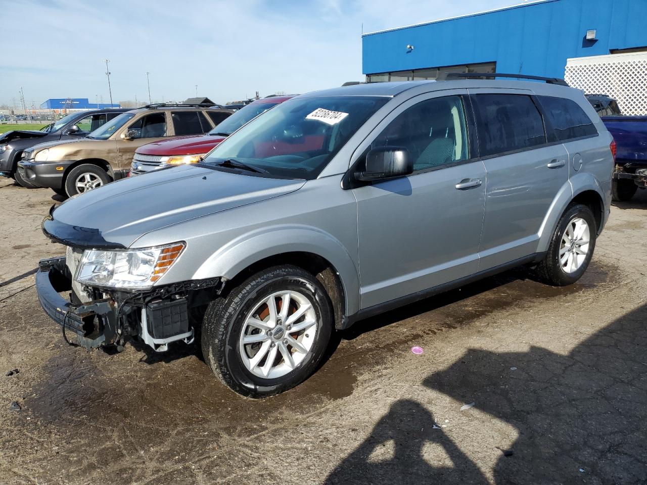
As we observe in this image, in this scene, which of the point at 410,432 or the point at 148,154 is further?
the point at 148,154

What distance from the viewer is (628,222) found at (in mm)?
8055

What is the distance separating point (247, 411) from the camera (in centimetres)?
309

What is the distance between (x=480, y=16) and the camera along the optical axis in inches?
920

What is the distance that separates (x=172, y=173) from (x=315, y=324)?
1589 millimetres

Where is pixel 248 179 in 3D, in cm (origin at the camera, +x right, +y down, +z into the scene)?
(-48, -41, 338)

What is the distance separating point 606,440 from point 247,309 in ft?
6.74

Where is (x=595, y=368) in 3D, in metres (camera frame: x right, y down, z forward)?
(1.85, 0.86, 3.55)

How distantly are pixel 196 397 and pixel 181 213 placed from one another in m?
1.17

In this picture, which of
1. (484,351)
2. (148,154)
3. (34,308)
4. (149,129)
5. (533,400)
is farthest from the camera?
(149,129)

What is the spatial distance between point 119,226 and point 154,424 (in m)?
1.14

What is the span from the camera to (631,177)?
8445 mm

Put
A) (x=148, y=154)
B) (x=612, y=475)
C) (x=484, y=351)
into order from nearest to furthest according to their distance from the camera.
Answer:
(x=612, y=475)
(x=484, y=351)
(x=148, y=154)

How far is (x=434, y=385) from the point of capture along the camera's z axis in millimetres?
3334

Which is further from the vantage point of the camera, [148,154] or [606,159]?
[148,154]

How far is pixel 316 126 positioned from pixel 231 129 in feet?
15.7

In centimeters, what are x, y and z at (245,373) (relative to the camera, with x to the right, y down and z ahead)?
(-46, 77, 306)

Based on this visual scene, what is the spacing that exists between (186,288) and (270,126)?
6.33 ft

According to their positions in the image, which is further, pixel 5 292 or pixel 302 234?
pixel 5 292

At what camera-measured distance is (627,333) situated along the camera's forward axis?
13.4 ft

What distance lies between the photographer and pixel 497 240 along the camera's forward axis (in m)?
4.21

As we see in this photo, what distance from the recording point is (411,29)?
89.0 feet

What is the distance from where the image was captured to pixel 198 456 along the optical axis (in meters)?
2.68
